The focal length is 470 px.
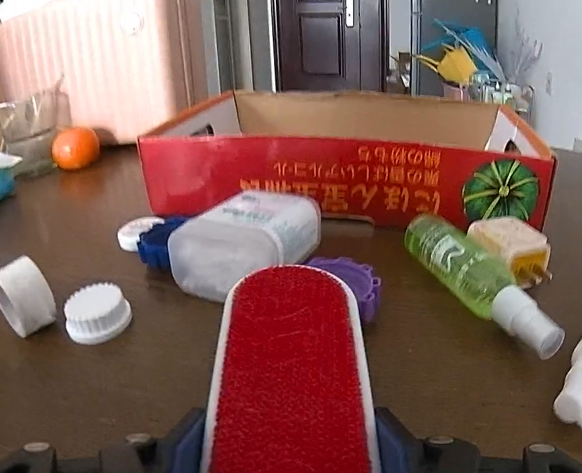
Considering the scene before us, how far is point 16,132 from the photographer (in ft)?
1.844

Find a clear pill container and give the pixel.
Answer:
[245, 243]

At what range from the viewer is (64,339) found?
24.7cm

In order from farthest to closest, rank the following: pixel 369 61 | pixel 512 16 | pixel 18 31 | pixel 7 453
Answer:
pixel 369 61 > pixel 512 16 > pixel 18 31 > pixel 7 453

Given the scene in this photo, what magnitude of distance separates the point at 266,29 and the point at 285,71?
50.9 centimetres

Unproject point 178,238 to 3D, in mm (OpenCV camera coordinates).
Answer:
(-66, 0, 271)

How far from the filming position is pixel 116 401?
0.666 feet

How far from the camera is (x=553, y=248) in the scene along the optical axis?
32.4cm

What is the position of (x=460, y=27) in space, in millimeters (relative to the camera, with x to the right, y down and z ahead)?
(985, -1272, 2448)

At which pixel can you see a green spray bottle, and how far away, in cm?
[471, 271], 24.6 cm

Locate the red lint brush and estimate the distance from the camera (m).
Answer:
[292, 395], 0.128 m

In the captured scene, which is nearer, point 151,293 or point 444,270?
point 444,270

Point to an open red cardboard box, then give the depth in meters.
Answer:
(345, 174), 0.339 meters

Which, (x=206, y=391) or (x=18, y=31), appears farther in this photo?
(x=18, y=31)

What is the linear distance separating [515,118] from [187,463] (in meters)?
0.444

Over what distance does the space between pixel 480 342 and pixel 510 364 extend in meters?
0.022

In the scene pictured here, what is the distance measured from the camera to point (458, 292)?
257 mm

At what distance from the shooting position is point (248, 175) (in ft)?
1.176

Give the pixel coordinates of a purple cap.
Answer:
[352,281]

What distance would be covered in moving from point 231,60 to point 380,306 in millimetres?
3932

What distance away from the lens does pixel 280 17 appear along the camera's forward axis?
4475 mm

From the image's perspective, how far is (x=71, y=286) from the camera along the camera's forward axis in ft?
0.991
